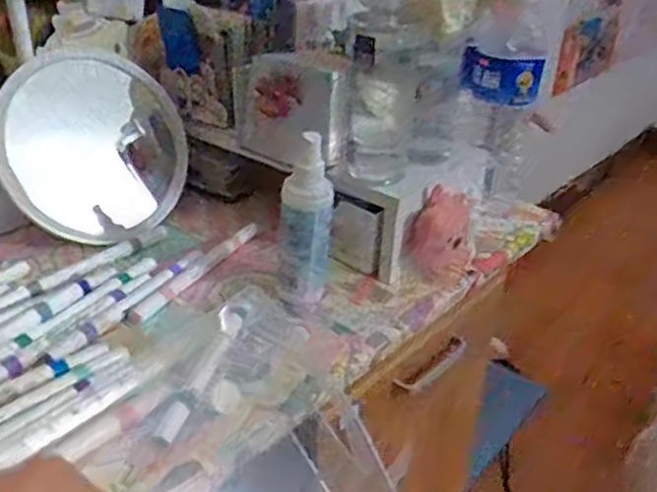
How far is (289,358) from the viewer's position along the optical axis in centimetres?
46.2

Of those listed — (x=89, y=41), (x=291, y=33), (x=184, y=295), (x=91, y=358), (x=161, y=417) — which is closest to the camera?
(x=161, y=417)

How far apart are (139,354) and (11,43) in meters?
0.31

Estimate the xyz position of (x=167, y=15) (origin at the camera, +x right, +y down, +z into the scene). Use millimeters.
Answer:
(-146, -210, 614)

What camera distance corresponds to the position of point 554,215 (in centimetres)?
70.3

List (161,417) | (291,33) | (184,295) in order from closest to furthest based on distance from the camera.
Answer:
1. (161,417)
2. (184,295)
3. (291,33)

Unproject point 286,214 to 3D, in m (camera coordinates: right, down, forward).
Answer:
(-0.032, -0.024, 0.504)

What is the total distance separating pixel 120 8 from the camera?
2.036ft

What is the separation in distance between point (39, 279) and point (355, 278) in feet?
0.82

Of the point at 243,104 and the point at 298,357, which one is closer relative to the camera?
the point at 298,357

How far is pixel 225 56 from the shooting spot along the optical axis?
1.985ft

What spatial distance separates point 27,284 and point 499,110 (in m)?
0.45

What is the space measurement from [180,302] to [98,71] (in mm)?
244

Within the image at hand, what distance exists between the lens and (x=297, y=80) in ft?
1.85

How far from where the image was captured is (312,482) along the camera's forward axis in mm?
400

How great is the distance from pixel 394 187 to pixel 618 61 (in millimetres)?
442

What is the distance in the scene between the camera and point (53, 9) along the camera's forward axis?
579 millimetres

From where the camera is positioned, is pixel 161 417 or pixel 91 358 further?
pixel 91 358

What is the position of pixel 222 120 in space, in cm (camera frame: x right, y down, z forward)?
(-10.1, -11.9, 63.9)

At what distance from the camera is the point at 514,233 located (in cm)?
65.7

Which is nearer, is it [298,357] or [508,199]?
[298,357]

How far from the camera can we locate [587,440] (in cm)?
111.7

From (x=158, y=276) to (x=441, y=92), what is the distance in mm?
292
